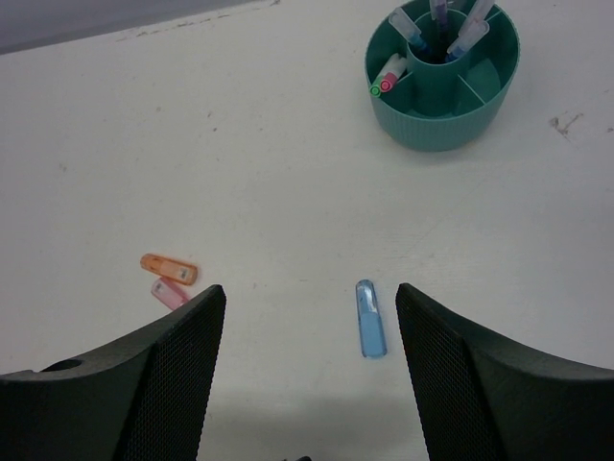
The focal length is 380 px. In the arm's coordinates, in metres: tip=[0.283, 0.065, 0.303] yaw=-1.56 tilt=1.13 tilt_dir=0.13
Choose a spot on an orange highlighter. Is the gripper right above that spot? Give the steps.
Orange highlighter: pixel (184, 273)
Spot straight below the gripper: (380, 311)
Offset right in the picture ≈ -0.244 m
Offset up in the picture ≈ 0.052 m
Picture right, in the arm's axes = (cos(yaw), sin(yaw)) = (cos(-1.56), sin(-1.56)) = (0.011, -1.000)
Picture up, in the arm's axes = (-sin(yaw), cos(yaw)) = (1.000, 0.011)
Move = offset right · picture right + offset up · picture up = -0.244 · (0.011, -1.000) + 0.052 · (1.000, 0.011) = (0.049, 0.245) m
New position = tip + move = (0.283, 0.065) + (0.049, 0.245) = (0.332, 0.310) m
Length of the move = √(0.049² + 0.245²) = 0.250 m
Lined up (within 0.02 m)? 0.250 ≥ 0.02, so no
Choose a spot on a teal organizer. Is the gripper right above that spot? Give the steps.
Teal organizer: pixel (439, 106)
Spot straight below the gripper: (380, 311)
Offset right in the picture ≈ 0.078 m
Offset up in the picture ≈ 0.216 m
Picture right, in the arm's axes = (cos(yaw), sin(yaw)) = (cos(-1.56), sin(-1.56)) = (0.011, -1.000)
Picture up, in the arm's axes = (-sin(yaw), cos(yaw)) = (1.000, 0.011)
Move = offset right · picture right + offset up · picture up = 0.078 · (0.011, -1.000) + 0.216 · (1.000, 0.011) = (0.217, -0.076) m
New position = tip + move = (0.283, 0.065) + (0.217, -0.076) = (0.500, -0.011) m
Length of the move = √(0.217² + (-0.076)²) = 0.230 m
Lined up (within 0.02 m)? 0.230 ≥ 0.02, so no
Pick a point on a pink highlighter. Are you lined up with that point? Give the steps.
Pink highlighter: pixel (165, 290)
Spot straight below the gripper: (380, 311)
Offset right in the picture ≈ -0.271 m
Offset up in the picture ≈ 0.030 m
Picture right, in the arm's axes = (cos(yaw), sin(yaw)) = (cos(-1.56), sin(-1.56)) = (0.011, -1.000)
Picture up, in the arm's axes = (-sin(yaw), cos(yaw)) = (1.000, 0.011)
Move = offset right · picture right + offset up · picture up = -0.271 · (0.011, -1.000) + 0.030 · (1.000, 0.011) = (0.027, 0.271) m
New position = tip + move = (0.283, 0.065) + (0.027, 0.271) = (0.310, 0.336) m
Length of the move = √(0.027² + 0.271²) = 0.272 m
Lined up (within 0.02 m)? 0.272 ≥ 0.02, so no
